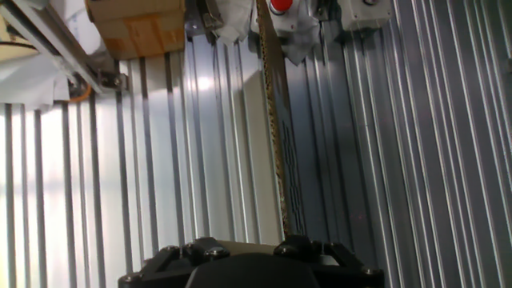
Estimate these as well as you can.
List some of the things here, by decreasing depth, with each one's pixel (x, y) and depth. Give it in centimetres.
1. white control box: [286, 23], 58.0 cm
2. brown cardboard box: [7, 52], 50.4 cm
3. brown cardboard box: [129, 29], 49.1 cm

